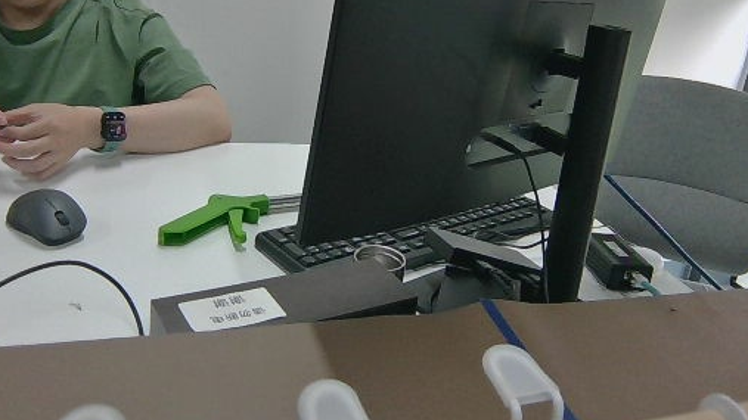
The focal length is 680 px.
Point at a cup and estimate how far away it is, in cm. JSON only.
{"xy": [387, 255], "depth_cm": 76.3}
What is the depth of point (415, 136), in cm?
59.7
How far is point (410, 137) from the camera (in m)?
0.59
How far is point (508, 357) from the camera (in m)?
0.24
